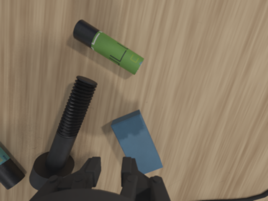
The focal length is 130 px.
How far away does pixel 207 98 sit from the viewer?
0.143m

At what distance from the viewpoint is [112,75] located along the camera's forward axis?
13.6 cm

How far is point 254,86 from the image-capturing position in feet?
0.462

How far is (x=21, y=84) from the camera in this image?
136 millimetres

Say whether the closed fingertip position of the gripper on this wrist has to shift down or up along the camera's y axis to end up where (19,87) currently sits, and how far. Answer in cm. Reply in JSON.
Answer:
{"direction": "up", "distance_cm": 6.2}

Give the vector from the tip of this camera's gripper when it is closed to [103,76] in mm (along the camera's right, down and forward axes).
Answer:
(-15, -75, 37)

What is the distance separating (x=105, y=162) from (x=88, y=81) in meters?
0.103

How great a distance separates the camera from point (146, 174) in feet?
0.533

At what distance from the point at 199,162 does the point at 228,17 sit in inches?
6.38

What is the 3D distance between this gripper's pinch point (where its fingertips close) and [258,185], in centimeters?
20.3

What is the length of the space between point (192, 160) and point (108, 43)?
163 mm

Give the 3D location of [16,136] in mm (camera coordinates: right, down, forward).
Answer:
(-136, 41, 149)

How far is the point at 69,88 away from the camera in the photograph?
0.453 feet

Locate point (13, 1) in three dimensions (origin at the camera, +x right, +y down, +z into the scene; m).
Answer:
(-0.112, -0.093, 0.120)

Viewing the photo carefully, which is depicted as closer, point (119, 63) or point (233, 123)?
point (119, 63)

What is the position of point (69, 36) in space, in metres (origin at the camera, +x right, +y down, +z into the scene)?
(-0.064, -0.064, 0.127)

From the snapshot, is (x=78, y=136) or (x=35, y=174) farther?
(x=78, y=136)

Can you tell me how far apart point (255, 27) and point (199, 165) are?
0.534ft

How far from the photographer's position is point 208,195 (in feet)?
0.562

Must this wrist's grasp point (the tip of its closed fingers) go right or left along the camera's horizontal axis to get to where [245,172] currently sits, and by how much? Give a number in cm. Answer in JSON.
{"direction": "right", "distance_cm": 16.0}

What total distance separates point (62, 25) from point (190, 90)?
146mm

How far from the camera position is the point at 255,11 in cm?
12.5

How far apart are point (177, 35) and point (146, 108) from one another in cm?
8.1

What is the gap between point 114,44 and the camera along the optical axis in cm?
11.4
